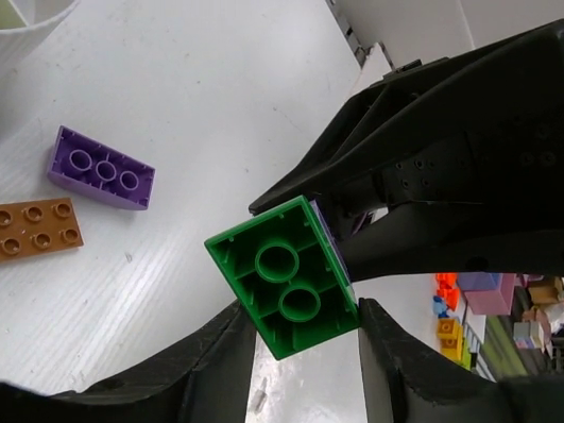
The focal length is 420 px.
Q: Not the length, the width: how wide is the lilac brick at (x=86, y=167)?
A: I'd put it at 3.5 centimeters.
Q: How far away from the viewer does the lilac brick at (x=86, y=167) sit?
A: 26.0 centimeters or so.
